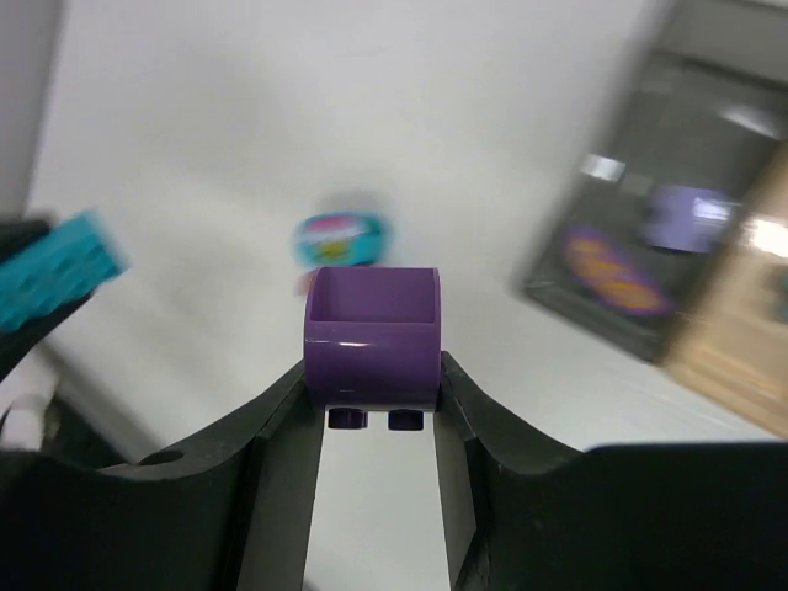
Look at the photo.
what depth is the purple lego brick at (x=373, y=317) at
0.121m.
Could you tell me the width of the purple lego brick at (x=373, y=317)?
0.032m.
